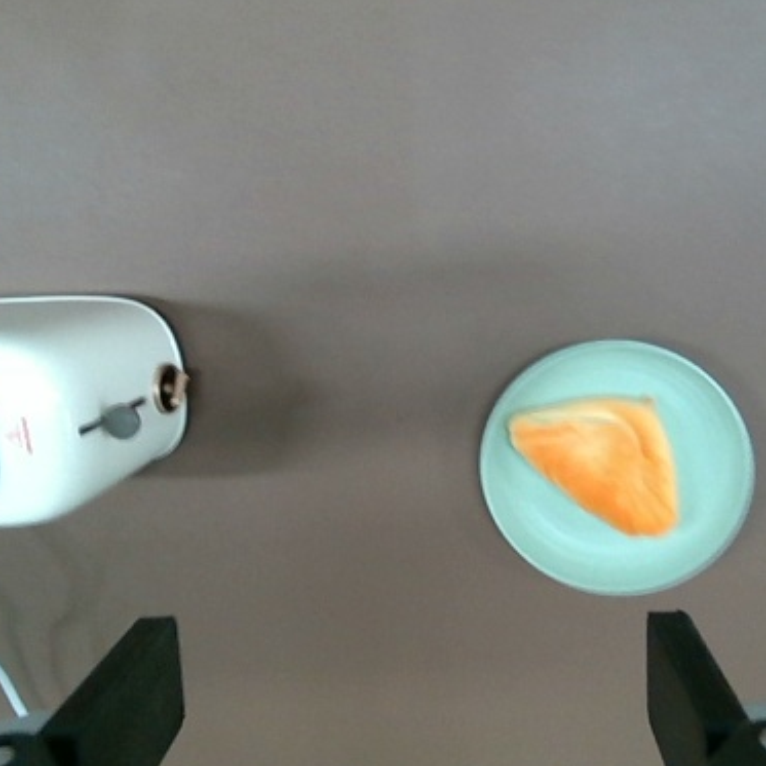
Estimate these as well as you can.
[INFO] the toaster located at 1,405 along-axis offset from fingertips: 33.0 centimeters
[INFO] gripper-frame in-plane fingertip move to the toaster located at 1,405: 28.4 centimeters left and 3.3 centimeters down
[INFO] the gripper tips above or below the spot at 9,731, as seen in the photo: above
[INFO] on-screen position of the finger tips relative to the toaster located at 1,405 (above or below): below
